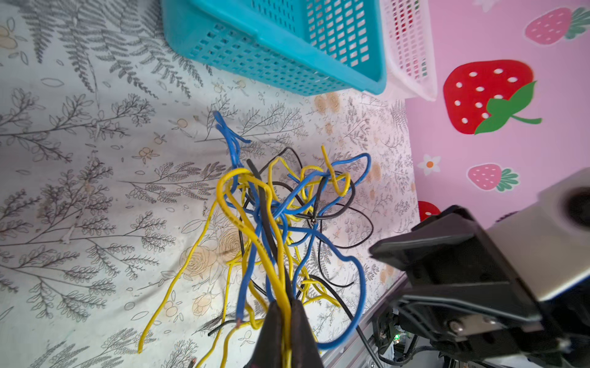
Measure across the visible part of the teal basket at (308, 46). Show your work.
Physical size ≈ 23.8 cm
Edge pixels: (171, 47), (382, 47)
Apparent size = 382 - 171 = 211 px
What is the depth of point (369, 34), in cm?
26.0
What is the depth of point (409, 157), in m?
0.60
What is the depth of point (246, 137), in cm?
24.0
